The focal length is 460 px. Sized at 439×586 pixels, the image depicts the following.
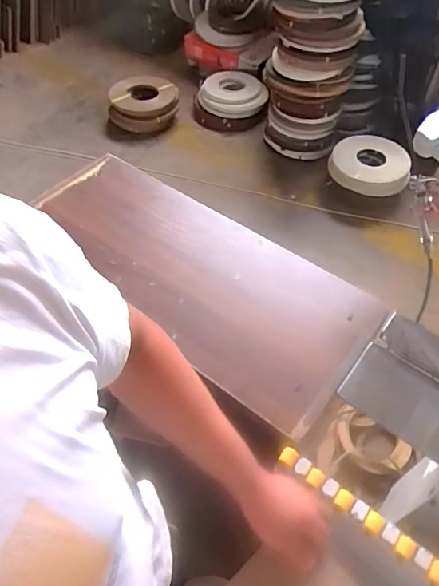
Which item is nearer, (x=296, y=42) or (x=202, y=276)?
(x=202, y=276)

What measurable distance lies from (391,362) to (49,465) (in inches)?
28.58

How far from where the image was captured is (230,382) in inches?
31.95

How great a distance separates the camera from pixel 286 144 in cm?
270.8

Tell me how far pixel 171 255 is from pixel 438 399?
590 millimetres

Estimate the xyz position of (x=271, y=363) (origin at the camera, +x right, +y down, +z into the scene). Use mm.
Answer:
(95, 129, 843)

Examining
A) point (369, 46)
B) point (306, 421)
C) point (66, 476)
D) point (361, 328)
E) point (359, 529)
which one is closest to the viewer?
point (66, 476)

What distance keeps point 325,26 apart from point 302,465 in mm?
2088

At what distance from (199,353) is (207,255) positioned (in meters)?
0.257

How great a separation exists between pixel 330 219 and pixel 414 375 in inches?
66.47

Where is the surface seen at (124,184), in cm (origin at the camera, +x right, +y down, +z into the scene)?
(-23.1, -26.1, 111.7)

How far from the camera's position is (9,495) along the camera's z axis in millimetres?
247

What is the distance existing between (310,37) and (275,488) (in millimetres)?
2176

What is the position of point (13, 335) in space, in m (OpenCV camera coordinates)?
(-0.121, 0.025, 0.272)

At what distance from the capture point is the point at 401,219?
7.812 ft

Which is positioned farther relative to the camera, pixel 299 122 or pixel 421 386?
pixel 299 122

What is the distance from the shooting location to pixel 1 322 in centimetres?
26.9

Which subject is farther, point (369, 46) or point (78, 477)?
point (369, 46)

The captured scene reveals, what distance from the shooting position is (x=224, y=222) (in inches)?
41.61

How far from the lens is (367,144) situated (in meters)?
2.489

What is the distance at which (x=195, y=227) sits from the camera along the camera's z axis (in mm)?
1057

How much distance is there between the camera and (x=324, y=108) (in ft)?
8.088

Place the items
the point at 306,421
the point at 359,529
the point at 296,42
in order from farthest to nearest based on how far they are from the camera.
1. the point at 296,42
2. the point at 306,421
3. the point at 359,529
